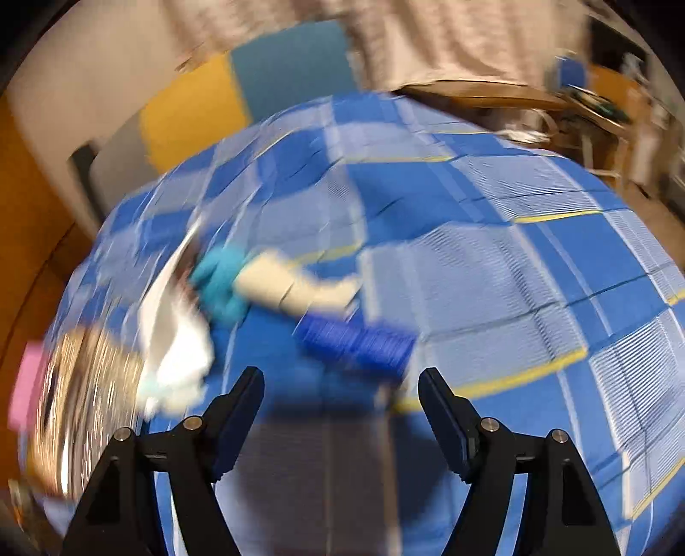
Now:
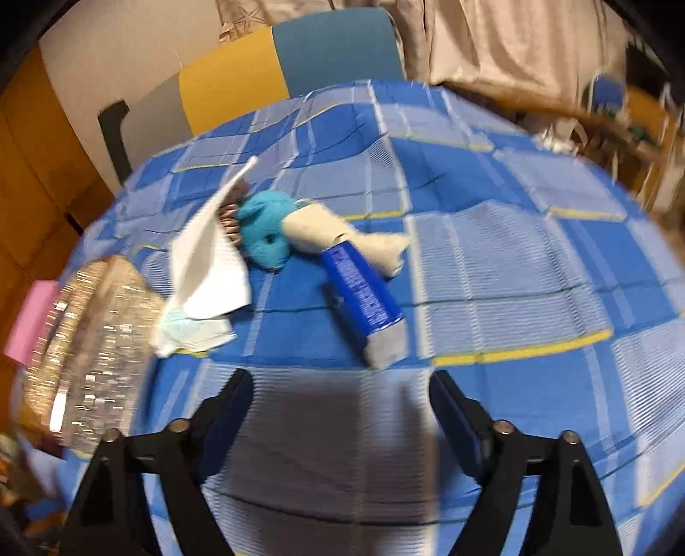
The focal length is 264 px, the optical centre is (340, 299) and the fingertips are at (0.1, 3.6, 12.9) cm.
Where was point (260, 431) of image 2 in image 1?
[239, 480]
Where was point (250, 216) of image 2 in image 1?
[203, 278]
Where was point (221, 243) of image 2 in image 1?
[182, 305]
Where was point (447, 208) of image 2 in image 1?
[403, 235]
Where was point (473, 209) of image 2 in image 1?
[430, 234]
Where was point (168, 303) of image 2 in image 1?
[143, 366]
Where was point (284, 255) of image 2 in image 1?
[242, 310]
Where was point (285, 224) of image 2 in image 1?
[238, 282]
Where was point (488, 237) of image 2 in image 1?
[447, 263]
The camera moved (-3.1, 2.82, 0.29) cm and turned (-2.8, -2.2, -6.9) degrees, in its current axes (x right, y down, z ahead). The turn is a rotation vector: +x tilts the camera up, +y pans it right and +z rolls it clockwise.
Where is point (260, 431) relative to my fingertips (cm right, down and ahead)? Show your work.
In image 1: (239, 480)
Lens distortion: too large to triangulate
Depth by eye ≈ 16.4 cm
Right of the camera ≈ -5.7 cm
Down from the camera ≈ 9.4 cm
Offset = (right, down, depth) - fingertips = (-5.7, 9.4, 16.4) - (0.1, 3.6, 12.9) = (-5.8, 5.8, 3.5) cm
Is that point where the fingertips would close? no
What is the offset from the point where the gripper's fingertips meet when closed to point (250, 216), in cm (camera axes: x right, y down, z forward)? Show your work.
In image 1: (203, 278)
Lens distortion: too large to triangulate
Depth by eye ≈ 21.8 cm
Right of the camera ≈ -8.1 cm
Down from the camera ≈ -7.4 cm
Offset = (right, down, depth) - fingertips = (-8.1, -7.4, 21.8) - (0.1, 3.6, 12.9) = (-8.2, -11.0, 8.9) cm
Is that point where the fingertips would close? no
